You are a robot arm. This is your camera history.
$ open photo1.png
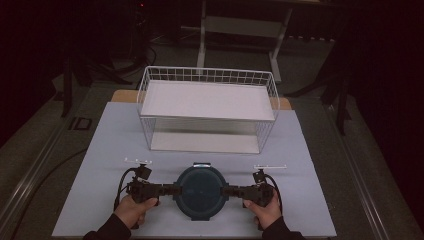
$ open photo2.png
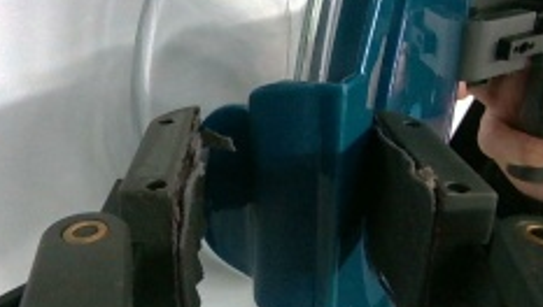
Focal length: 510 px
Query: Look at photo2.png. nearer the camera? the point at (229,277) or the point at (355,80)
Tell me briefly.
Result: the point at (355,80)
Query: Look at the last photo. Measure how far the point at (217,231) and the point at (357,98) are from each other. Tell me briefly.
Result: About 1.6 in, straight-line.
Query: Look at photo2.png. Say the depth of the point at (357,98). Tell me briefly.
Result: Around 3.7 in.
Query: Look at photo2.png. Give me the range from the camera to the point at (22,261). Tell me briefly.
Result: Looks like 5.1 in.
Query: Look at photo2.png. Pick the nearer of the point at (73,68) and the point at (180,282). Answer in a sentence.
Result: The point at (180,282) is nearer.
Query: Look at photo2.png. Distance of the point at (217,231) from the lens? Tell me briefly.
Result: Roughly 4.3 in from the viewpoint.
